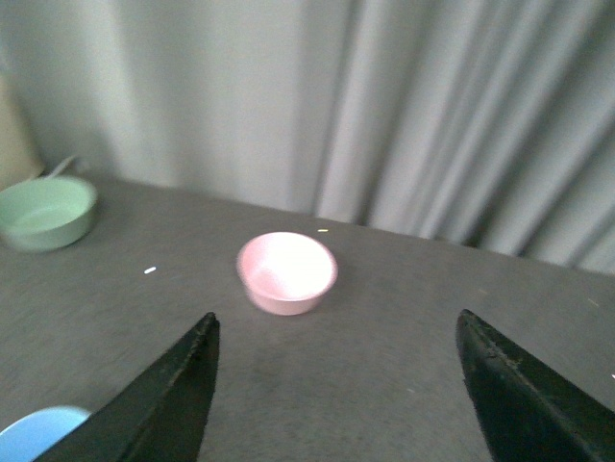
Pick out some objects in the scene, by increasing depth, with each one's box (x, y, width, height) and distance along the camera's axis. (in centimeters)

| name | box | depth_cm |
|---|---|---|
| light blue bowl | [0, 406, 90, 56] | 26.9 |
| gray curtain | [0, 0, 615, 272] | 50.2 |
| pink bowl | [237, 232, 100, 84] | 52.9 |
| light green bowl | [0, 176, 97, 76] | 55.3 |

